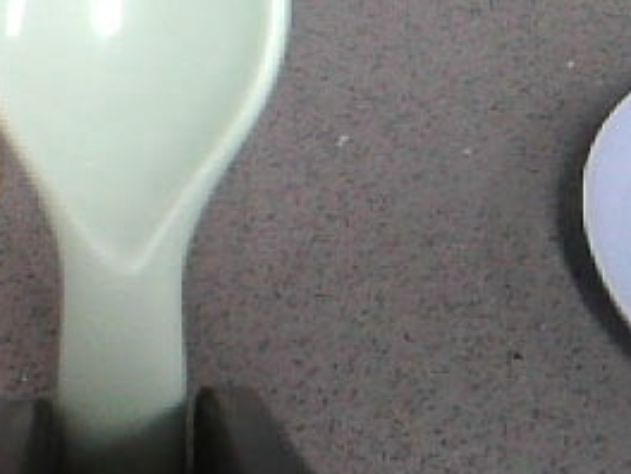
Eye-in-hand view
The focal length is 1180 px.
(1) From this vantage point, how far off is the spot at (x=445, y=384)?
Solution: 49cm
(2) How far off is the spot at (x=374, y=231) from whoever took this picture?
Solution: 54cm
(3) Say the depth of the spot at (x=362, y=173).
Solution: 56cm
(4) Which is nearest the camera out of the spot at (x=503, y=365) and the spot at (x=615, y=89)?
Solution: the spot at (x=503, y=365)
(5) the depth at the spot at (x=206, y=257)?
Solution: 53cm
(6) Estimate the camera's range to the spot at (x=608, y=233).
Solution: 51cm
